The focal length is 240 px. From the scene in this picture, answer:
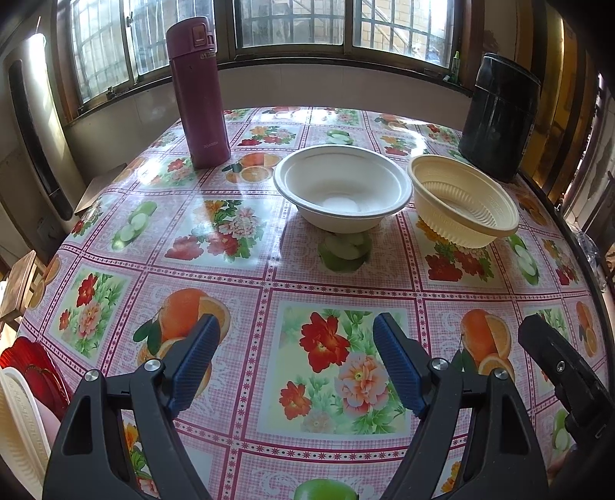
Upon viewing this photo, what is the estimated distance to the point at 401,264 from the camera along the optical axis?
19.4cm

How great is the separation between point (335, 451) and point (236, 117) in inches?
22.04

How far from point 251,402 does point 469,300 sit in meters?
0.19

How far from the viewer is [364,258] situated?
0.20 metres

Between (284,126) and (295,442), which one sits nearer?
(295,442)

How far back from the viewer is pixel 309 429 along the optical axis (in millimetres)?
115

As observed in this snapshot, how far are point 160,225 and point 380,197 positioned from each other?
0.24 metres

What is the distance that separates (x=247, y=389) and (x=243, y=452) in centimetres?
4.4

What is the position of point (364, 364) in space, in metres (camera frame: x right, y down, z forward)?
(0.046, 0.075, 0.142)

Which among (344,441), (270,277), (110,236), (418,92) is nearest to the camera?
(344,441)

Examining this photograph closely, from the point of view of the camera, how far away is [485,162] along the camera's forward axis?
31.9 cm

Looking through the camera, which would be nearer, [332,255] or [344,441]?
[344,441]

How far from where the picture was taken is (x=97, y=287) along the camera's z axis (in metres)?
0.18

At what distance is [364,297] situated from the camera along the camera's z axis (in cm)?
17.5

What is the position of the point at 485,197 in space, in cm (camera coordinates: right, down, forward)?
(24.1, -6.9, 22.4)

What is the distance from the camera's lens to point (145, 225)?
239 millimetres

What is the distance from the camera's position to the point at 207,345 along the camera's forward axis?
0.10 metres
